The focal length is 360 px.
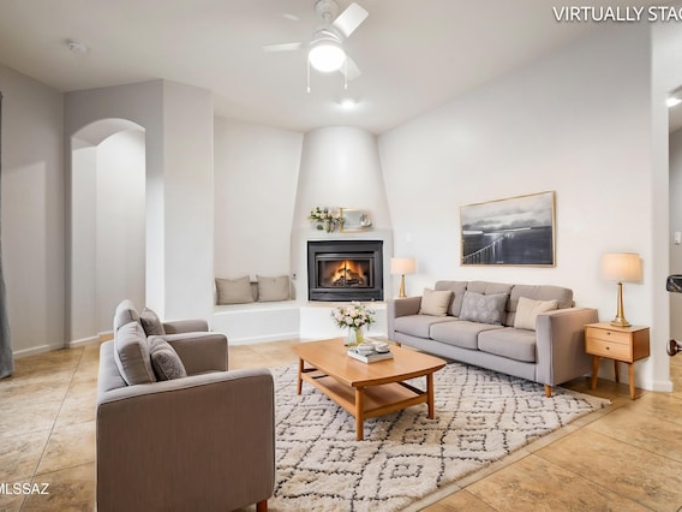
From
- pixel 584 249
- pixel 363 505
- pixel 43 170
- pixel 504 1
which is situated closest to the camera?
pixel 363 505

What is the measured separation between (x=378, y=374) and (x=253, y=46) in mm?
3223

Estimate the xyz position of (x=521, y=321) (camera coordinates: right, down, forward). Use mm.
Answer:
(1738, 632, 3572)

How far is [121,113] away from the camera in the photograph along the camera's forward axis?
4343mm

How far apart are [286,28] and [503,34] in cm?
200

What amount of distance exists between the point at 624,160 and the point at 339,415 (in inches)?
130

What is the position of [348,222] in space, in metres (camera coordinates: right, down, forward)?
(0.12, -0.52, 5.72)

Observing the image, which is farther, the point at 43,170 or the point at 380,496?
the point at 43,170

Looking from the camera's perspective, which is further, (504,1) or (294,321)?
(294,321)

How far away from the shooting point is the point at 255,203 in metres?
5.72

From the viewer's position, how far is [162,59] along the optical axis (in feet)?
12.3

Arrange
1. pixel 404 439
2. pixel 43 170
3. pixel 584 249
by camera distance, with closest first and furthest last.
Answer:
pixel 404 439
pixel 584 249
pixel 43 170

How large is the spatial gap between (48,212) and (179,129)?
193cm

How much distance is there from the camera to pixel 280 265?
5.93 m

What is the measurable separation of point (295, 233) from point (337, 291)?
45.4 inches

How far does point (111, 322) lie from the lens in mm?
5185

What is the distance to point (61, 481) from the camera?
1.88 m

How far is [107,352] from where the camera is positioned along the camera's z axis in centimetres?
204

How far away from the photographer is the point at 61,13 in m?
3.02

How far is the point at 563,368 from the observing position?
10.0 ft

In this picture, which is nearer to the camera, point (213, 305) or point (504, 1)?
point (504, 1)

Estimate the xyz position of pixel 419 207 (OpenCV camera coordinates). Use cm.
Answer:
(117, -72, 547)

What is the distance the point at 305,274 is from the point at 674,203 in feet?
16.1
